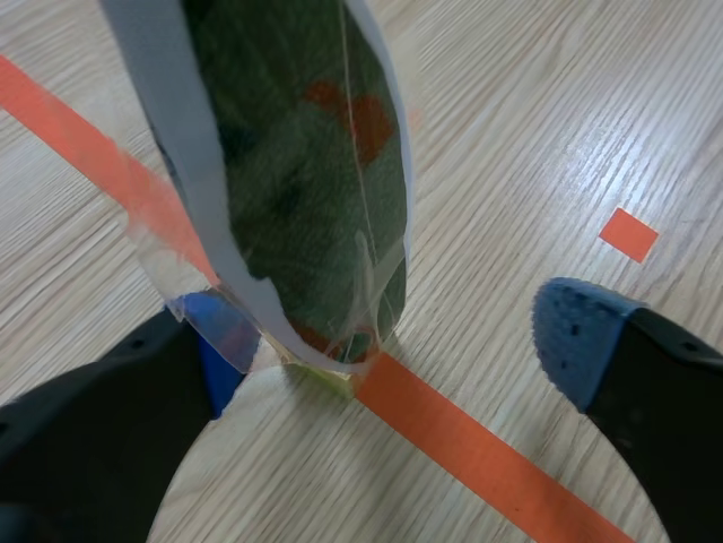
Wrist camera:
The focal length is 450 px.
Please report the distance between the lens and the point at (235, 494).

15.7 centimeters

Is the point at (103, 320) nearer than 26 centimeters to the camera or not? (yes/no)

yes

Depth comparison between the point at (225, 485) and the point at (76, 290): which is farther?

the point at (76, 290)

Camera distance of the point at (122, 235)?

19.6 centimeters

